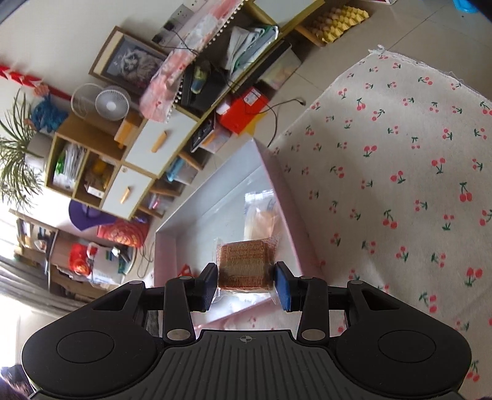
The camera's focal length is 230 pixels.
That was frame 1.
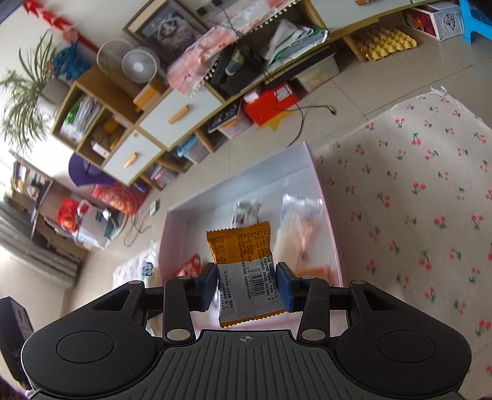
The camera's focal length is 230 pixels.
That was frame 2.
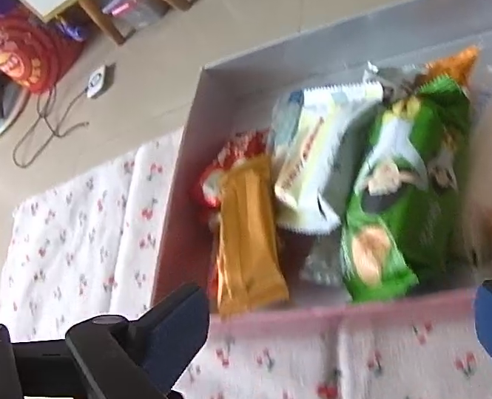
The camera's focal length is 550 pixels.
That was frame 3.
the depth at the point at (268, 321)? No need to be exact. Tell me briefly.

Somewhere near 0.28 m.

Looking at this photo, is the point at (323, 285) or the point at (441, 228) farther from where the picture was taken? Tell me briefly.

The point at (323, 285), I'd say.

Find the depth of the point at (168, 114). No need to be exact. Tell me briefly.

Estimated at 1.10 m.

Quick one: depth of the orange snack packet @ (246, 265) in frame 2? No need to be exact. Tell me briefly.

It's roughly 0.13 m from the lens.

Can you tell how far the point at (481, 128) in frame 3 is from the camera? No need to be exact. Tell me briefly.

The camera is 0.27 m from the point at (481, 128) in frame 3.

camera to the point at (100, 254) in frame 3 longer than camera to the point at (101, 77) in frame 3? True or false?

false

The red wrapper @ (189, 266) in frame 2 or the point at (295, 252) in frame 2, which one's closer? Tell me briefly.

That's the point at (295, 252) in frame 2.

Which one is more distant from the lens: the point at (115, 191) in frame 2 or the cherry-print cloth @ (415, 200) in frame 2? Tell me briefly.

The point at (115, 191) in frame 2, I'd say.

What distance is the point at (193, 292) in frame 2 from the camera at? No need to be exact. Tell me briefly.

0.09 m or so.

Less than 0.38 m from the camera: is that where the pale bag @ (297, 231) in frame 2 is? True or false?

true

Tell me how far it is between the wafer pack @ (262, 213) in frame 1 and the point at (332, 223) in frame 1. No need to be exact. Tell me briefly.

Around 0.08 m.

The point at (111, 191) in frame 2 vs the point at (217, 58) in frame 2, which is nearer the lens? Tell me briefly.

The point at (217, 58) in frame 2 is nearer the lens.

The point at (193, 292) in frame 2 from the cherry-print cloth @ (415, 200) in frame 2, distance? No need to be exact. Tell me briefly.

It comes to 0.22 m.

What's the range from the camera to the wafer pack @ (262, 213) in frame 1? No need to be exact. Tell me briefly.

0.25 m from the camera.

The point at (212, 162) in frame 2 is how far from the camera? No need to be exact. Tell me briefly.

It's roughly 1.12 m from the lens.

